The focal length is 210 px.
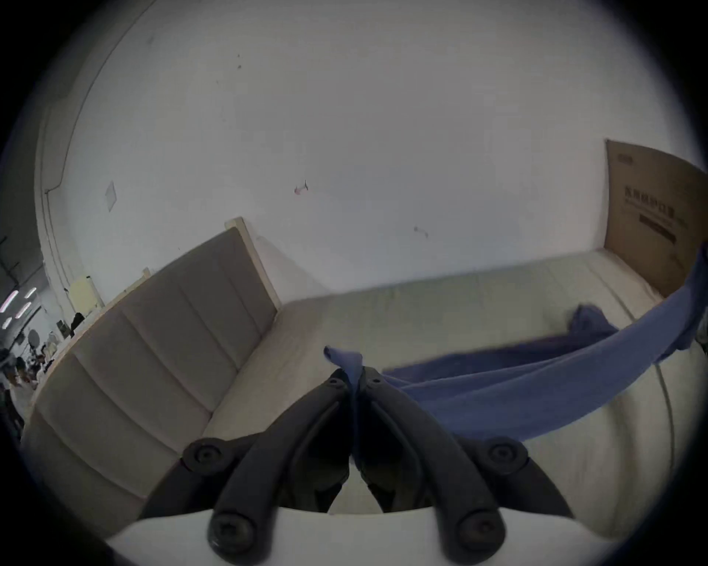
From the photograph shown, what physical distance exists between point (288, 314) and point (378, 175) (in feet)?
1.81

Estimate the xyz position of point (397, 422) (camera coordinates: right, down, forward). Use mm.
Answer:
(15, 50, 64)

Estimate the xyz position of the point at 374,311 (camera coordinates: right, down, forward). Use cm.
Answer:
(5.9, 7.8, 60.0)

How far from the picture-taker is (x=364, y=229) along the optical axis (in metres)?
0.65

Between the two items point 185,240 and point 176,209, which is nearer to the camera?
point 176,209

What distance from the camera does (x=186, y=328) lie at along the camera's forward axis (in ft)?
1.30

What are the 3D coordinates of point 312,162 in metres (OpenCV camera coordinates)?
(-0.125, -0.365, 0.554)

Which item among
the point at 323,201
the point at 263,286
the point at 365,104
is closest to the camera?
the point at 365,104

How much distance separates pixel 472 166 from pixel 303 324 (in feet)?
2.33

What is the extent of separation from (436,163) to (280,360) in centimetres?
70.1

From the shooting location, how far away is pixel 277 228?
2.234 ft

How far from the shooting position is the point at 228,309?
54.8 centimetres

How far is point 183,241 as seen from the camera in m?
0.76

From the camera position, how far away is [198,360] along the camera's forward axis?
406mm

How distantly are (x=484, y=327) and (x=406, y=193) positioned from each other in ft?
1.39

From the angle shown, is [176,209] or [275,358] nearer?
[275,358]

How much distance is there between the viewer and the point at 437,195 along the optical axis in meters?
0.56

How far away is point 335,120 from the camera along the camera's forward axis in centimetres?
48.0

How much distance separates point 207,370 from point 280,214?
1.735 feet

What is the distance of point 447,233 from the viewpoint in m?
0.61

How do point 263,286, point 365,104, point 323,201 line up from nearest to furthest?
point 365,104, point 323,201, point 263,286

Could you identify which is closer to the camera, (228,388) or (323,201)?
(228,388)

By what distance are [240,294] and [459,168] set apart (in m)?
0.77
